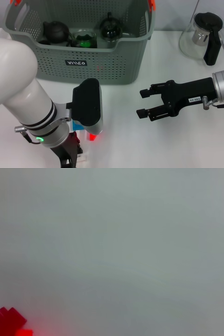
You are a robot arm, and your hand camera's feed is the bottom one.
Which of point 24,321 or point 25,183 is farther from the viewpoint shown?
point 25,183

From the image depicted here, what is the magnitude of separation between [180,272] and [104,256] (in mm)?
45

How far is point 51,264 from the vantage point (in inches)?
7.58

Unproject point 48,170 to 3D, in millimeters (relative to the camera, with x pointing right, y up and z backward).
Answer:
(-37, 48, -205)

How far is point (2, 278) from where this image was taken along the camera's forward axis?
0.186 meters

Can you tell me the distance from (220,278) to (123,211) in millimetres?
68

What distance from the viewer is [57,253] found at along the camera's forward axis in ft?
0.638

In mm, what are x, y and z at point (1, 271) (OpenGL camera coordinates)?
(-59, -10, -187)

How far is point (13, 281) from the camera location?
0.187 meters

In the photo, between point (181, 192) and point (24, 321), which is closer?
point (24, 321)

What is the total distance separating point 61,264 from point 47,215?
29 millimetres

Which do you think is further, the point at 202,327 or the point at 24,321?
the point at 202,327

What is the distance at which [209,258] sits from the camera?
209 mm

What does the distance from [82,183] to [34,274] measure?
0.199ft

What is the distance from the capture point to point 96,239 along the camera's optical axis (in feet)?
0.656

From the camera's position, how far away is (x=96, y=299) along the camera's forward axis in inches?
7.57

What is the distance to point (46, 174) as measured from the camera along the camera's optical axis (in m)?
0.204

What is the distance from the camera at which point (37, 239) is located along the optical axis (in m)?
0.194

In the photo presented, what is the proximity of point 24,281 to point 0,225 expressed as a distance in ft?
0.112

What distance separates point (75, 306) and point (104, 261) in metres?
0.030

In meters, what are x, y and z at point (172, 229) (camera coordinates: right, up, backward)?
(0.036, 0.013, -0.209)
